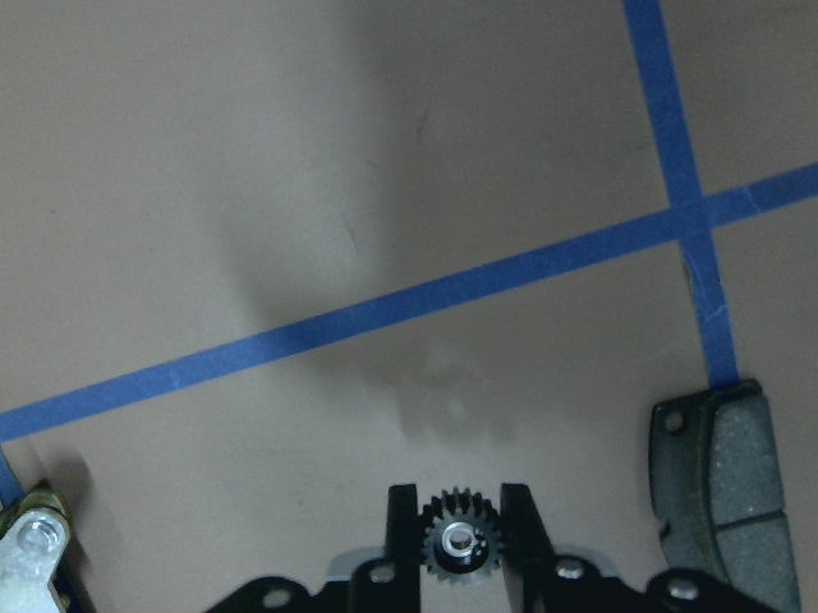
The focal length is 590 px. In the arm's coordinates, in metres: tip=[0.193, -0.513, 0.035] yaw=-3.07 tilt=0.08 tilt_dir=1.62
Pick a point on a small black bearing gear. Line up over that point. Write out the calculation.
Small black bearing gear: at (458, 547)
Spot straight below the gripper: (458, 521)
Error right in the picture ≈ 0.000 m
Error up in the picture ≈ -0.003 m
Picture right, in the arm's axes = (cos(yaw), sin(yaw)) = (cos(-3.07), sin(-3.07)) = (-0.997, -0.072)
Picture up, in the arm's axes = (-sin(yaw), cos(yaw)) = (0.072, -0.997)
Move = error right · picture right + error up · picture up = 0.000 · (-0.997, -0.072) + (-0.003) · (0.072, -0.997) = (0.000, 0.003) m
Goal = tip + move = (0.193, -0.513) + (0.000, 0.003) = (0.193, -0.510) m
Length of the move = √(0.000² + 0.003²) = 0.003 m
Already lined up (within 0.02 m)? 0.003 < 0.02, so yes
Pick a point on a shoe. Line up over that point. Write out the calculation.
Shoe: at (33, 552)
Spot straight below the gripper: (458, 521)
Error right in the picture ≈ -0.130 m
Error up in the picture ≈ -0.019 m
Picture right, in the arm's axes = (cos(yaw), sin(yaw)) = (cos(-3.07), sin(-3.07)) = (-0.997, -0.072)
Picture up, in the arm's axes = (-sin(yaw), cos(yaw)) = (0.072, -0.997)
Move = error right · picture right + error up · picture up = -0.130 · (-0.997, -0.072) + (-0.019) · (0.072, -0.997) = (0.128, 0.028) m
Goal = tip + move = (0.193, -0.513) + (0.128, 0.028) = (0.321, -0.485) m
Length of the move = √(0.128² + 0.028²) = 0.131 m
Already lined up (within 0.02 m)? 0.131 ≥ 0.02, so no
